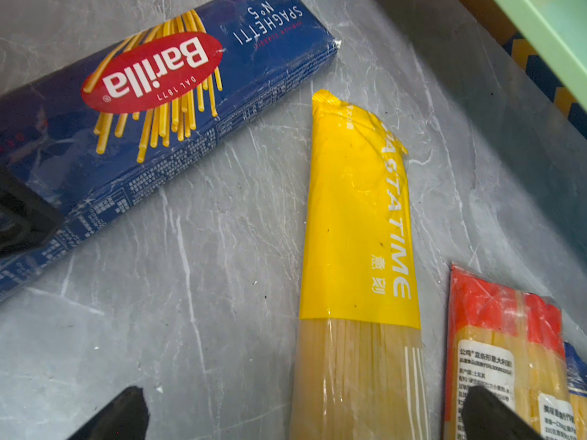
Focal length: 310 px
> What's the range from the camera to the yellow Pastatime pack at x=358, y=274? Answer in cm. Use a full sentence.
The yellow Pastatime pack at x=358, y=274 has a depth from the camera of 18.3 cm.
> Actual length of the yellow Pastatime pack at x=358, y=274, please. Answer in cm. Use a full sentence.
Judging from the image, the yellow Pastatime pack at x=358, y=274 is about 14.1 cm long.
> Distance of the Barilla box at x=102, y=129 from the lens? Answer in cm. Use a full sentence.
Measured from the camera, the Barilla box at x=102, y=129 is 14.7 cm away.
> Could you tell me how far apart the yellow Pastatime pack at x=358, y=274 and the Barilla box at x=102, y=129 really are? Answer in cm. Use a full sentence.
The yellow Pastatime pack at x=358, y=274 and the Barilla box at x=102, y=129 sit about 14.8 cm from each other.
